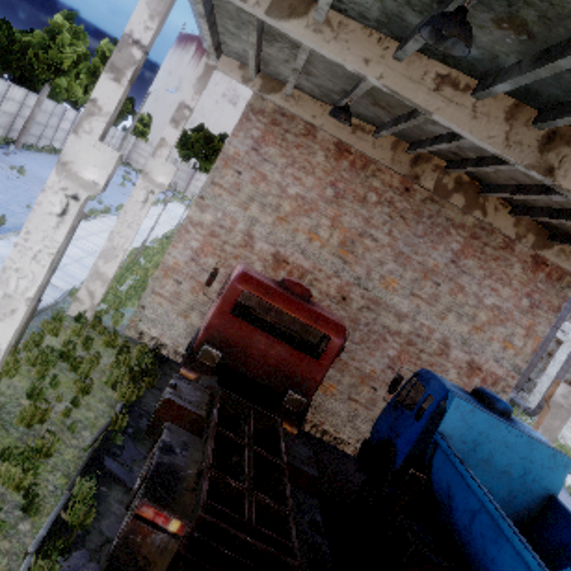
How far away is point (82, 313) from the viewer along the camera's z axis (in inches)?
624

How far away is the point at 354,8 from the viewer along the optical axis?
26.4 feet

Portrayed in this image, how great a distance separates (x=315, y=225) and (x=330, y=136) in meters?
2.48

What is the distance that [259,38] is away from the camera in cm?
1121

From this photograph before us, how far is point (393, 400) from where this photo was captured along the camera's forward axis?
48.2 ft

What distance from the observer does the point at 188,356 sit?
1299 centimetres

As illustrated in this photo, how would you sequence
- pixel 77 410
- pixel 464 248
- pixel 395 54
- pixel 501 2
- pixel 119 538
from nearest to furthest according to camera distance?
pixel 501 2 < pixel 119 538 < pixel 395 54 < pixel 77 410 < pixel 464 248

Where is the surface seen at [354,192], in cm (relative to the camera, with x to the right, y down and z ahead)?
(187, -262, 1652)

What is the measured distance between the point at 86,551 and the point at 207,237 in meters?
9.81

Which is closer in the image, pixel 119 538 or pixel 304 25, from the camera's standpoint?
pixel 119 538

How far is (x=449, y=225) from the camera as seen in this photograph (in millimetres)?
16842

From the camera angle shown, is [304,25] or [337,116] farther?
[337,116]

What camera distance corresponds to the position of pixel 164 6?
26.8 feet

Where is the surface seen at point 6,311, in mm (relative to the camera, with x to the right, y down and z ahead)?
(-4212, 373, 8761)

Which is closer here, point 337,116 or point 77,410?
point 77,410

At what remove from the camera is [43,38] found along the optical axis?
45257 mm

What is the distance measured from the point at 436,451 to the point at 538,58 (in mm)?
7827

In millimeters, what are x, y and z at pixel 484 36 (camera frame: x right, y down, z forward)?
(2370, -3007, 7131)

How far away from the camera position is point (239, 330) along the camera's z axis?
13.0 metres

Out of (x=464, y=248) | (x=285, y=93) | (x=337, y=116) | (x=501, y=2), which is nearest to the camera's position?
(x=501, y=2)

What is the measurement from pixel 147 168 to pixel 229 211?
2.53 m

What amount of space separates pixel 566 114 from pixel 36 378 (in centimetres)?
1026

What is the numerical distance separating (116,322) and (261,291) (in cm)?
596
